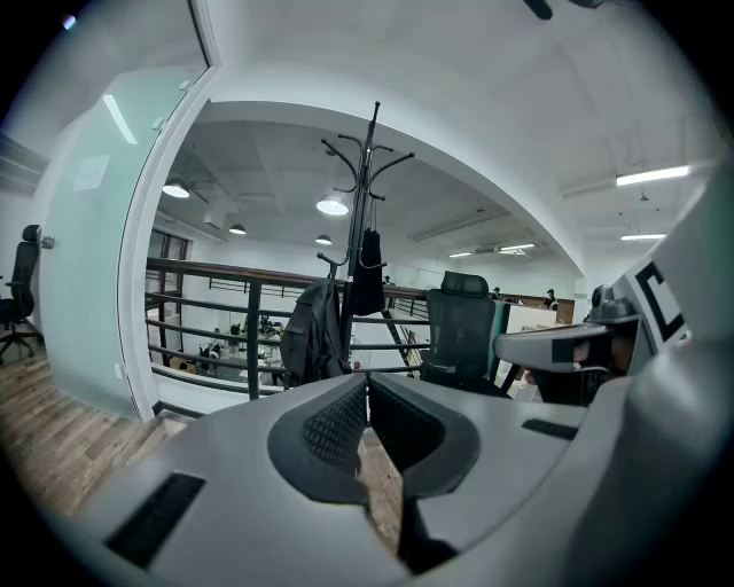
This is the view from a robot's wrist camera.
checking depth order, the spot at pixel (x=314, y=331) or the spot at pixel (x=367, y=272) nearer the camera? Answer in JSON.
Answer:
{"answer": "spot at pixel (x=314, y=331)"}
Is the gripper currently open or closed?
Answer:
Closed, with its fingertips together.
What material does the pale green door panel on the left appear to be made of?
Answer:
The door panel appears to be made of frosted glass.
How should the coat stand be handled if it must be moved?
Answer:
Hold its central pole and keep it upright.
